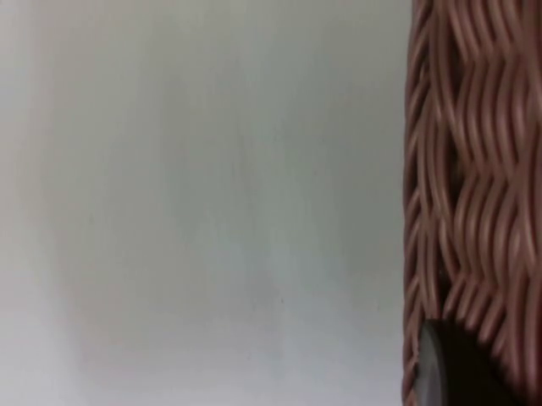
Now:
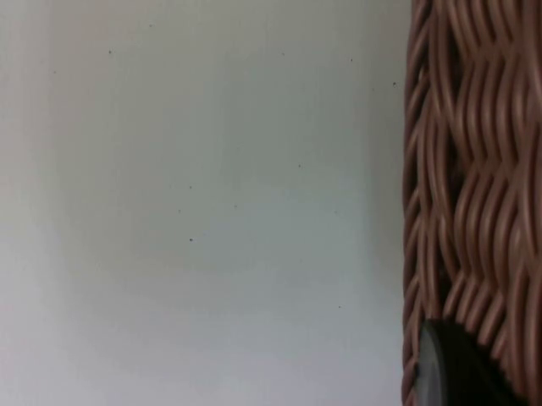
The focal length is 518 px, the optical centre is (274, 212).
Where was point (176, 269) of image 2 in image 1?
out of view
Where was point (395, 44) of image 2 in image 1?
out of view
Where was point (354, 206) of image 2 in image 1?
out of view
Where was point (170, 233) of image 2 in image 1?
out of view
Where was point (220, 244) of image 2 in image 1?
out of view
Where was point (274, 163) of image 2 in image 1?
out of view
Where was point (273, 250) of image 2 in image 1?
out of view
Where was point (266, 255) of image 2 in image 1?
out of view
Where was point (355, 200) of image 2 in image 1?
out of view
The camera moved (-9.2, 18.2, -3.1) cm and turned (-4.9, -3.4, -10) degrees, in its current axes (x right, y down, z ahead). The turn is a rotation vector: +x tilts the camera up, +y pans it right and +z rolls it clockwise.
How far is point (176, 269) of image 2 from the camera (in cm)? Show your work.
In image 1: out of view, so can't triangulate
Depth ≈ 25.5 cm
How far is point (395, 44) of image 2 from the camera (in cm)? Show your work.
In image 1: out of view, so can't triangulate
Depth ≈ 27.9 cm
